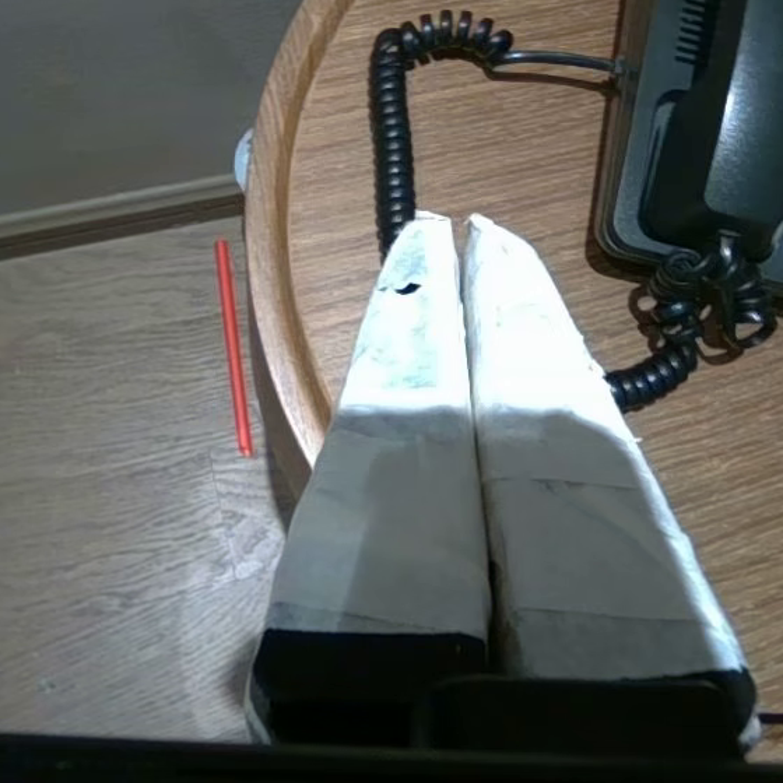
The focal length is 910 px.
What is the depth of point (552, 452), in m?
0.091
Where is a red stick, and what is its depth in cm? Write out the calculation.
Pixel: (223, 253)
Edge pixels: (220, 239), (246, 456)
Size in pixels = √((246 − 220)² + (456 − 239)²) = 219 px
Physical size ≈ 24.3 cm
Distance from the camera = focal length × physical size ÷ size in pixels = 910 × 24.3 ÷ 219 = 101.0 cm
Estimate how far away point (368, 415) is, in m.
0.094
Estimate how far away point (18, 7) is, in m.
0.587
